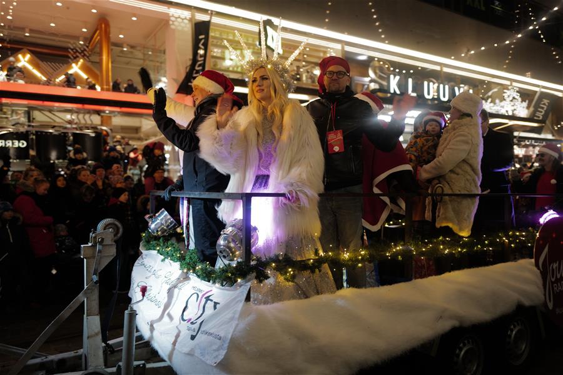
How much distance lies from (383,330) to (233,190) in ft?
4.66

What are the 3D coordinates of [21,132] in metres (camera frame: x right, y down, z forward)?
(-5.29, -1.13, 8.88)

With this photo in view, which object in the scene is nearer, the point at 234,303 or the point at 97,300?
the point at 234,303

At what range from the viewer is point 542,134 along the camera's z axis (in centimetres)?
1927

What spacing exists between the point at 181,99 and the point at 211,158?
6.75 m

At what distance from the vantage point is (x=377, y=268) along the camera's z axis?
154 inches

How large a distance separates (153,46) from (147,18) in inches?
60.1

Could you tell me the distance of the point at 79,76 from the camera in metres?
11.7

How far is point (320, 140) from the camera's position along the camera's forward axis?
139 inches

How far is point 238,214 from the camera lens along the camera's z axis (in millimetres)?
3271

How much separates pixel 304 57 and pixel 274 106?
903 centimetres

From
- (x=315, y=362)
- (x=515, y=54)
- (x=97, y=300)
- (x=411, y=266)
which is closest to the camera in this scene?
(x=315, y=362)

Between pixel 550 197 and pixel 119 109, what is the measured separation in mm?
9451

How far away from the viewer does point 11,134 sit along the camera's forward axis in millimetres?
8664

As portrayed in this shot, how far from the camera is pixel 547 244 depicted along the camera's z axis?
356cm

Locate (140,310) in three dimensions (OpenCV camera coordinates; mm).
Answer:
(-1047, 912, 3234)

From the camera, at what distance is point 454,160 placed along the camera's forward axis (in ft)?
13.5

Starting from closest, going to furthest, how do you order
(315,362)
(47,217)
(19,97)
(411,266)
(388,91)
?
(315,362) < (411,266) < (47,217) < (19,97) < (388,91)

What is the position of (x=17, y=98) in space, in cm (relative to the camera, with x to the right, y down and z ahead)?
(-563, -191, 931)

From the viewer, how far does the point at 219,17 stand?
9.88 meters

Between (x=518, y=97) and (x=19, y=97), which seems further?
(x=518, y=97)

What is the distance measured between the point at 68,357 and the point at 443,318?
2593 millimetres

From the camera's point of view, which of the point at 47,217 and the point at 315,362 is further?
the point at 47,217
